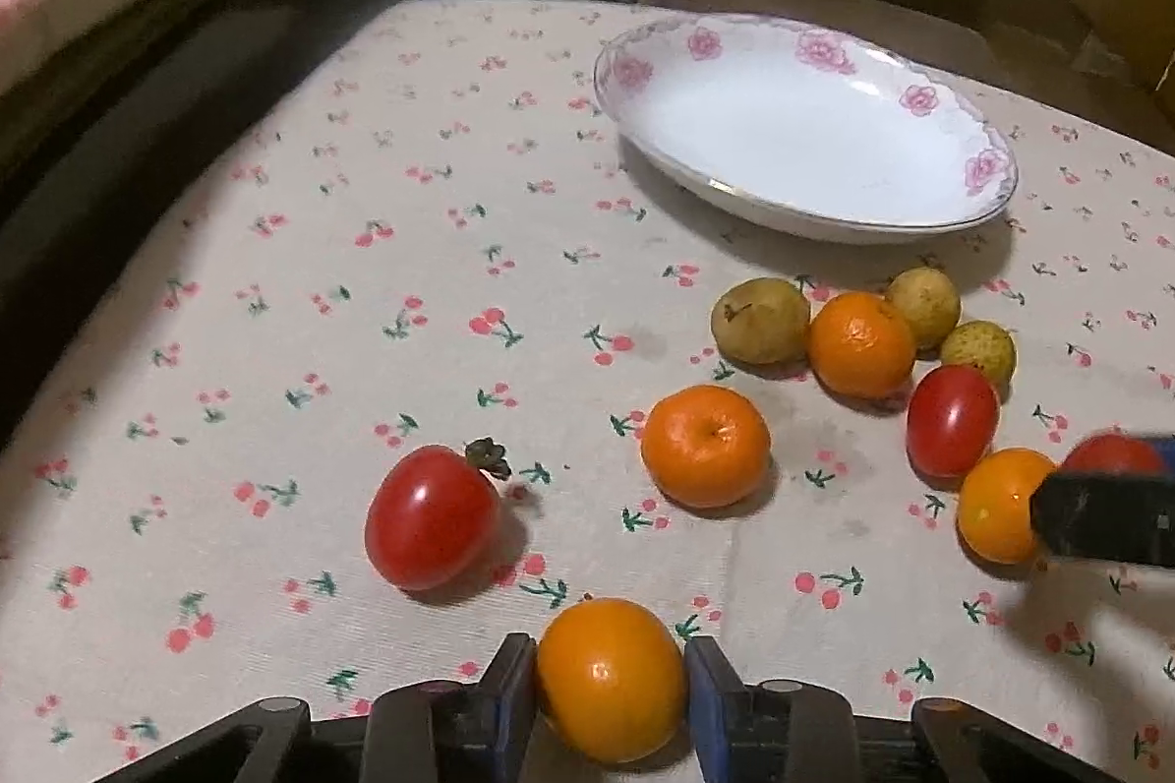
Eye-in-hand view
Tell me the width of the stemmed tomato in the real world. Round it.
Roughly 3 cm.
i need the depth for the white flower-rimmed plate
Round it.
Roughly 27 cm.
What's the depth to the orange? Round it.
Roughly 14 cm.
